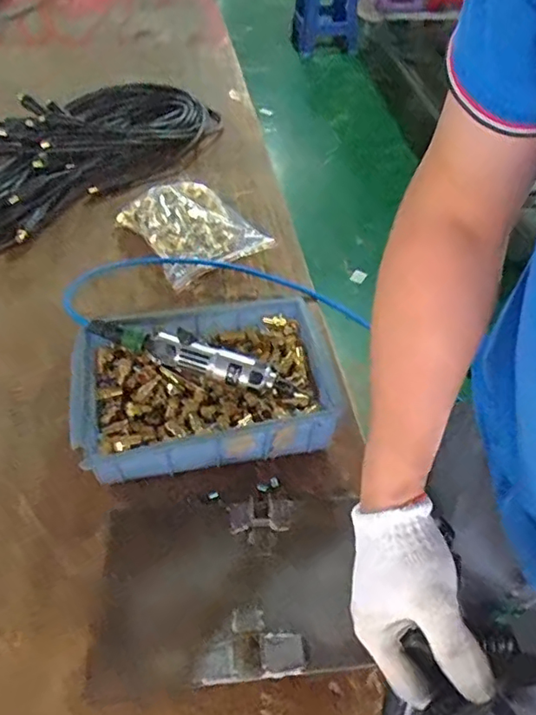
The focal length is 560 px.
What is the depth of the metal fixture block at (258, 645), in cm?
52.7
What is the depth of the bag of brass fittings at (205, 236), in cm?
95.6
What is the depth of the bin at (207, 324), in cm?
69.7
